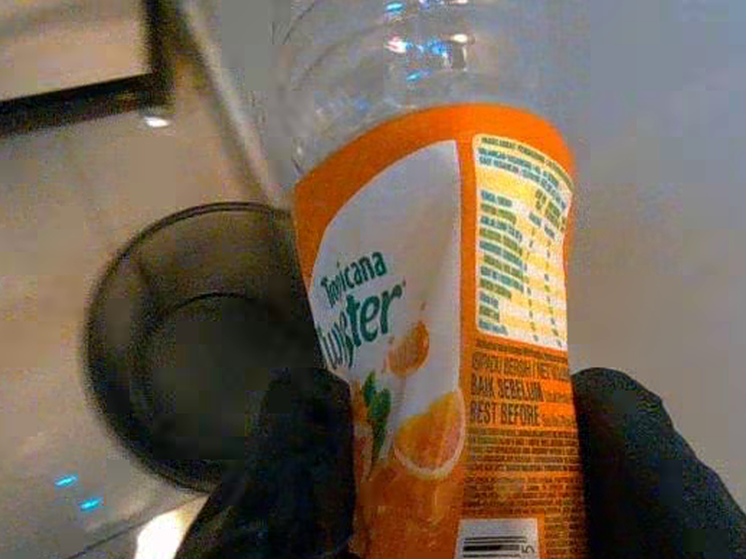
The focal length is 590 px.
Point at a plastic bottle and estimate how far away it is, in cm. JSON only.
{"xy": [442, 337], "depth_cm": 7.4}
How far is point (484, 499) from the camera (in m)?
0.07
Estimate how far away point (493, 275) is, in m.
0.08
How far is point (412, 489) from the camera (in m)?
0.07
